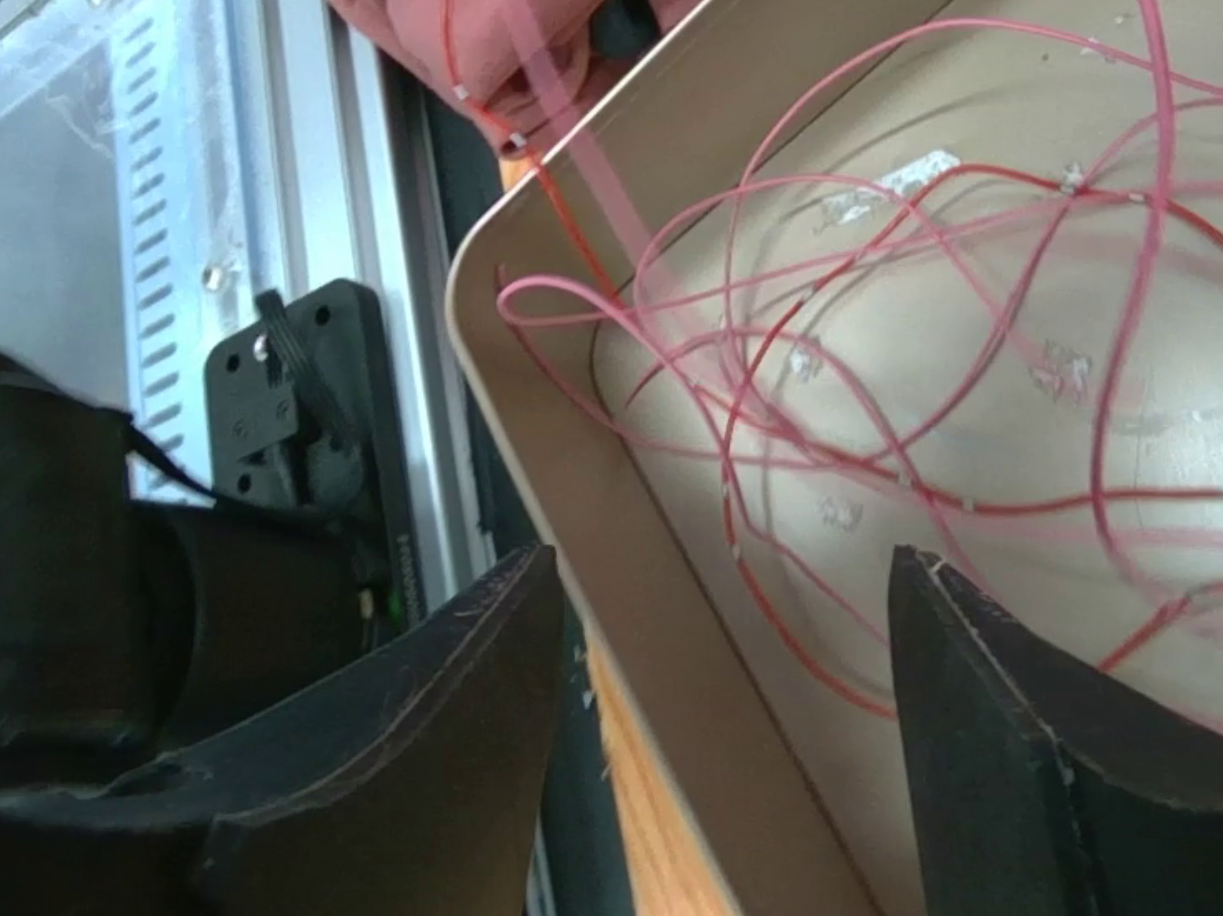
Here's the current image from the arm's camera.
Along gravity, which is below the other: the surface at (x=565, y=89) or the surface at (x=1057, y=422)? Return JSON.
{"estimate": "surface at (x=1057, y=422)"}
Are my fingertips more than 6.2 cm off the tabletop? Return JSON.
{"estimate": true}
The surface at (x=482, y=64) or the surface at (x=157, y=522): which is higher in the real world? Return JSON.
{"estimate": "surface at (x=157, y=522)"}
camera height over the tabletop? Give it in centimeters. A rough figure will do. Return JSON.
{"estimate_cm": 23}
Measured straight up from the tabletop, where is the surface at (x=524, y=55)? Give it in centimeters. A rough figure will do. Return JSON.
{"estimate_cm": 4}
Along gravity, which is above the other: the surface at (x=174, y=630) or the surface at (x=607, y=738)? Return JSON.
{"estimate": "surface at (x=174, y=630)"}
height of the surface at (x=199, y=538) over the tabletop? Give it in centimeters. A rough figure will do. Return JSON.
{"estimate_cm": 7}
